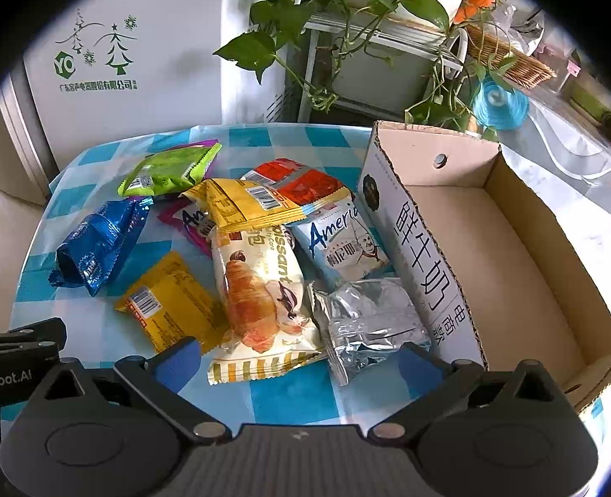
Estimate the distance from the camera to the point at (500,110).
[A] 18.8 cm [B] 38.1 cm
[B] 38.1 cm

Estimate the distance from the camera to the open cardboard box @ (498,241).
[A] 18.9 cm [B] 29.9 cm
[B] 29.9 cm

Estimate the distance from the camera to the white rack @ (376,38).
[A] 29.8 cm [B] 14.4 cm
[A] 29.8 cm

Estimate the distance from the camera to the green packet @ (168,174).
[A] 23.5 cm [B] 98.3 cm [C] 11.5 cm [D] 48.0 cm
[A] 23.5 cm

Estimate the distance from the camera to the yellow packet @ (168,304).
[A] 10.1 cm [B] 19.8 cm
[B] 19.8 cm

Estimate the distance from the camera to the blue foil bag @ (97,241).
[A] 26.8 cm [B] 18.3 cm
[B] 18.3 cm

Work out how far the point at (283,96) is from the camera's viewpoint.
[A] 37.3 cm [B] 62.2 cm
[B] 62.2 cm

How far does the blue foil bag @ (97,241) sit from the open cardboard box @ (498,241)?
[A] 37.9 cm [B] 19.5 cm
[A] 37.9 cm

